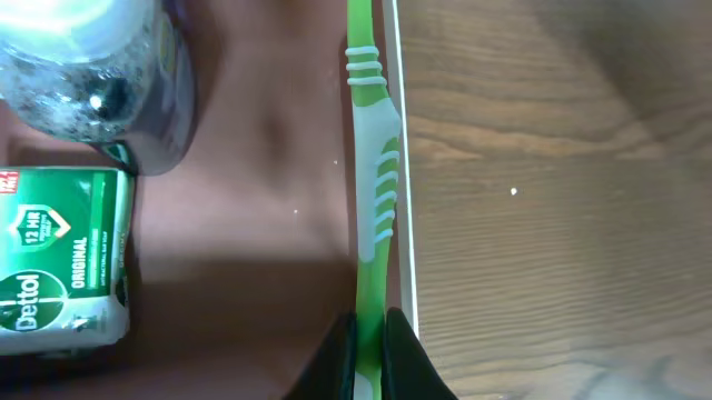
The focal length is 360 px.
When you look at this photo, can you tell me which of the two, the spot at x=690, y=77 or the spot at x=546, y=222, is positioned farther away from the camera that took it?
=> the spot at x=690, y=77
The spot at x=515, y=177 or the spot at x=104, y=239: which one is nearer the camera?
=> the spot at x=104, y=239
The spot at x=564, y=313 is how far from the camera?
=> approx. 11.4 inches
Looking from the camera, how much further away is the spot at x=552, y=193 than the spot at x=200, y=226?
=> approx. 3.2 inches
